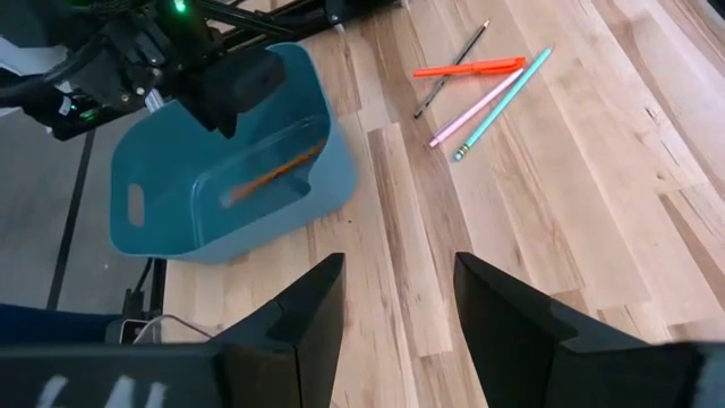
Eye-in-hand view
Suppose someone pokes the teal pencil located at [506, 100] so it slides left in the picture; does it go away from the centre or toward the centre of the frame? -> toward the centre
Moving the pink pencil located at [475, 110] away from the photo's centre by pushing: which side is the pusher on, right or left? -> left
